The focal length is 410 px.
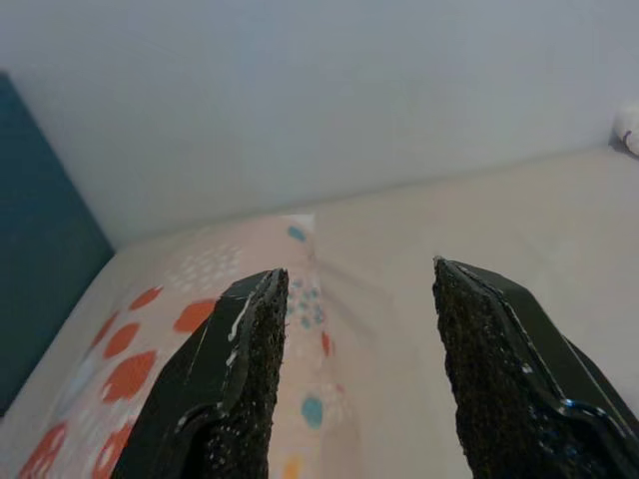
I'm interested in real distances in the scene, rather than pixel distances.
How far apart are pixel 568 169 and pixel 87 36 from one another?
1070 millimetres

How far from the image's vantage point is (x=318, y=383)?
42.6cm

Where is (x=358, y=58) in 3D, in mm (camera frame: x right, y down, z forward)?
(79, -384, 863)

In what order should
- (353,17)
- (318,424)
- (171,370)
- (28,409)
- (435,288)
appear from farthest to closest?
(353,17) > (28,409) > (318,424) > (435,288) > (171,370)

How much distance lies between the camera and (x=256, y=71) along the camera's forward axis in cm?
86.7

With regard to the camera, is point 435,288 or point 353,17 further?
point 353,17

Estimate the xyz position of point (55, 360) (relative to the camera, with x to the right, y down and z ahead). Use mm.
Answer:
(-494, 226, 754)

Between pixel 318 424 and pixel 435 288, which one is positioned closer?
pixel 435 288

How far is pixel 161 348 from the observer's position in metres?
0.441

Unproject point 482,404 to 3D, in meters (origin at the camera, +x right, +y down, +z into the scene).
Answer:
(0.030, 0.031, 0.076)

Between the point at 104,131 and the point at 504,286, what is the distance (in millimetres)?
1022

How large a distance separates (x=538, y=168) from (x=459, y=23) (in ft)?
1.229

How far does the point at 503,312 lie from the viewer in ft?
0.241

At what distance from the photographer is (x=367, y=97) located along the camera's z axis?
2.958 feet

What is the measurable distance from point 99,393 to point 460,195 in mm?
780

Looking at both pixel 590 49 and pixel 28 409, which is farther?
pixel 590 49

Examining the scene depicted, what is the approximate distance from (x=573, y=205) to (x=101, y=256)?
1.066 meters

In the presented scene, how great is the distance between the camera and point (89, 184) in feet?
3.222

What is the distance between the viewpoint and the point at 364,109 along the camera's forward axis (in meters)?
0.914

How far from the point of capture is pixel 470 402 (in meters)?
0.082

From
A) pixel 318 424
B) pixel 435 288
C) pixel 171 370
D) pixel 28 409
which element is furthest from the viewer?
pixel 28 409

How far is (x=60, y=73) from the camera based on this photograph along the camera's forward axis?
85.7cm

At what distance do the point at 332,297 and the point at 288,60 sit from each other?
0.511 m
